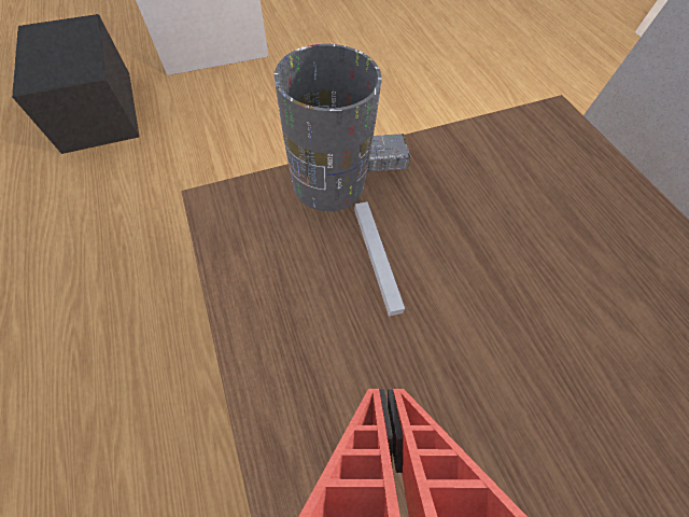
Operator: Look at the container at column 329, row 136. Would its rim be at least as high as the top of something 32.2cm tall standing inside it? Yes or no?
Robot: no
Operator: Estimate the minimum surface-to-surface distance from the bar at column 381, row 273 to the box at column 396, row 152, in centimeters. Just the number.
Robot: 6.0
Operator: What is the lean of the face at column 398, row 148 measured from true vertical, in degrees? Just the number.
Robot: 90
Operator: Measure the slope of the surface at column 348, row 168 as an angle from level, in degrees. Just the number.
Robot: 88
